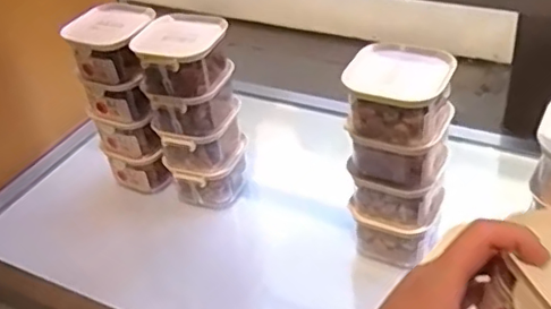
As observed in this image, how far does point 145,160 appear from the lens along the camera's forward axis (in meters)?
0.992

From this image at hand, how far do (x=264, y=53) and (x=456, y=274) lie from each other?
4.110 ft

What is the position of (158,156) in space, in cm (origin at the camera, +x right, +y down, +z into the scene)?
(-17.9, 0.3, 99.4)

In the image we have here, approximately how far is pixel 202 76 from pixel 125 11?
0.189 m

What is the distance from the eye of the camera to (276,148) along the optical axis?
115.2 centimetres

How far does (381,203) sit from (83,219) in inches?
20.59

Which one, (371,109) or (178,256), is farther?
(178,256)

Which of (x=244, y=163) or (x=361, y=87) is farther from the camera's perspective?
(x=244, y=163)

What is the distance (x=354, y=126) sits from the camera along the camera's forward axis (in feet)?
2.459

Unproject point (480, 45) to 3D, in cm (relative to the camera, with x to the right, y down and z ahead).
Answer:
(48.4, -25.8, 153.7)

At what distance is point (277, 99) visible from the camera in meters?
1.153

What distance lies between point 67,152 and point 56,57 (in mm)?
521

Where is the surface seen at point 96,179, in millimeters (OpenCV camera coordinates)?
(-304, 42, 1114)

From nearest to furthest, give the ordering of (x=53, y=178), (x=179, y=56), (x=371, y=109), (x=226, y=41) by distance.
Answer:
(x=371, y=109) → (x=179, y=56) → (x=53, y=178) → (x=226, y=41)

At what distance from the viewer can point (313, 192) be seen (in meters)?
1.128

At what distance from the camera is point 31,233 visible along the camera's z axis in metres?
1.070

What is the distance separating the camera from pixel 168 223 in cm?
101.7

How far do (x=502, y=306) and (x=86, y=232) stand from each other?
802 millimetres

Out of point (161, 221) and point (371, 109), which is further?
point (161, 221)

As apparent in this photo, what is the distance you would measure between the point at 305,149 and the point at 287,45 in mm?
509

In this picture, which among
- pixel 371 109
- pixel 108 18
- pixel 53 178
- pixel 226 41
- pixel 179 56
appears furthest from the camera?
pixel 226 41

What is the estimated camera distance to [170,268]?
1007 millimetres

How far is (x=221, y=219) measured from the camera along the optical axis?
100.7 cm
